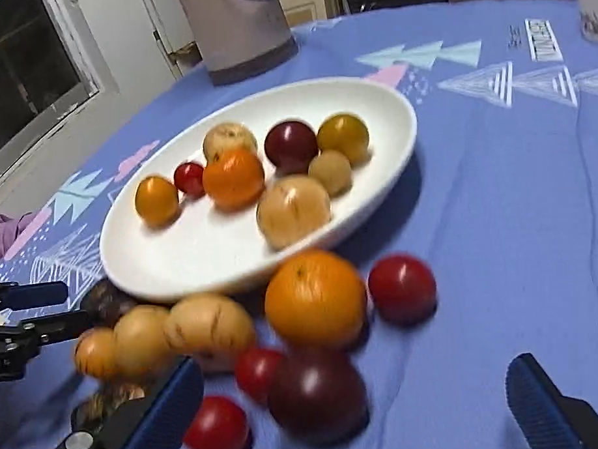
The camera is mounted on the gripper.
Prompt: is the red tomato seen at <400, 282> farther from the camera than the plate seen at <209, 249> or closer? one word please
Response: closer

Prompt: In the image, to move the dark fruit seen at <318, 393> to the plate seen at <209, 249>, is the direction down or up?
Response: up

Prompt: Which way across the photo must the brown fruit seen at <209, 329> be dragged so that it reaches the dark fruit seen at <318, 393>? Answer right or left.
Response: right

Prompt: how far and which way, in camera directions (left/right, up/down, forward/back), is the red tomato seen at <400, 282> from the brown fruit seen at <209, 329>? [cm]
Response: right 8.6 / up 2.2 / forward 0.5

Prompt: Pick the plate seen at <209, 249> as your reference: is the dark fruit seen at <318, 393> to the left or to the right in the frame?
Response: right

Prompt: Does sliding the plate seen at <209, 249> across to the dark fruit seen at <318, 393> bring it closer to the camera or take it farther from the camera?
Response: closer

